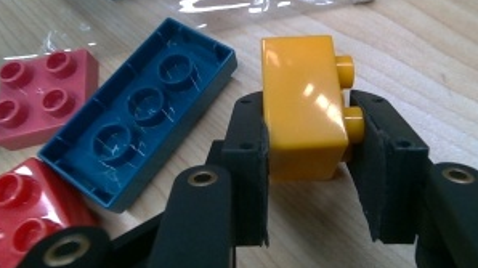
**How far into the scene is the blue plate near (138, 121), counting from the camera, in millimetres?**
About 114 millimetres

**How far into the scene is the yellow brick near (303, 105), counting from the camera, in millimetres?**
About 82 millimetres

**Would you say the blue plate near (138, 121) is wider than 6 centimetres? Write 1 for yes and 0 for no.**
0

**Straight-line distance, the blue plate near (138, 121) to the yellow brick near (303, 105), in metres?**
About 0.061 metres

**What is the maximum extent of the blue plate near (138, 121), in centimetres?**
About 6.3 centimetres

